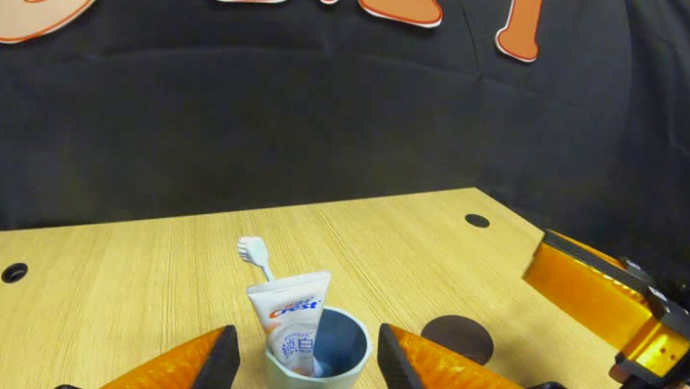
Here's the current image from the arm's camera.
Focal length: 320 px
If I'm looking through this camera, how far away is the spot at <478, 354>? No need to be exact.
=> Looks like 31 cm.
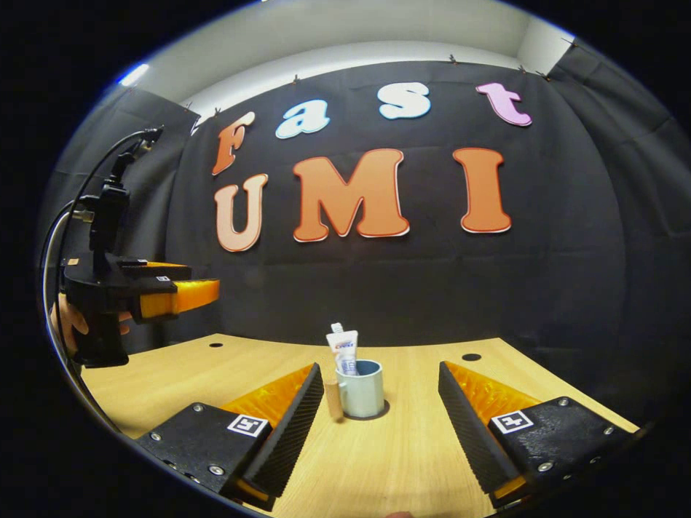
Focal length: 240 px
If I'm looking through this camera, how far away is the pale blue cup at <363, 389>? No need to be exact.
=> Looks like 32 cm.
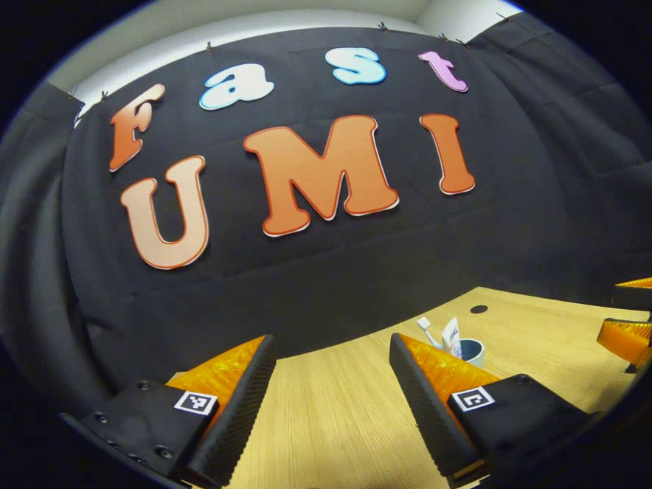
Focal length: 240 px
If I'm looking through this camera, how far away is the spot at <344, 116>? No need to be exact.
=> Looks like 54 cm.
